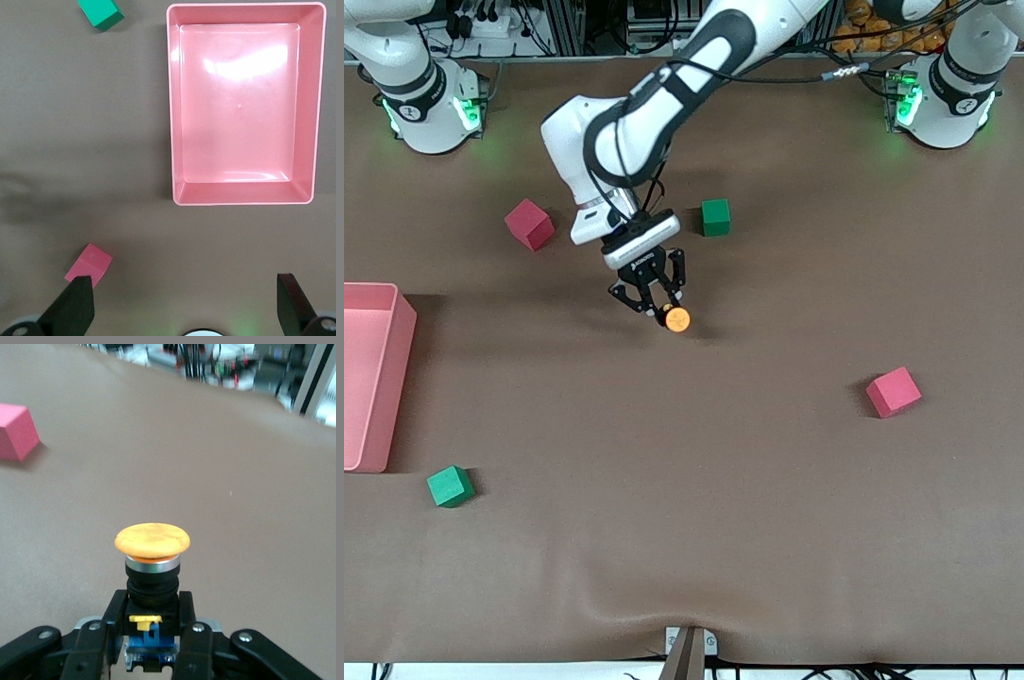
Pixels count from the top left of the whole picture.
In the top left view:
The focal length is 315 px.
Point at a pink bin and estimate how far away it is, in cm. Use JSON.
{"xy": [315, 99], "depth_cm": 50.8}
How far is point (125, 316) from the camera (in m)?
0.71
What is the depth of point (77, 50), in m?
0.57
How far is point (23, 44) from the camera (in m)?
0.57
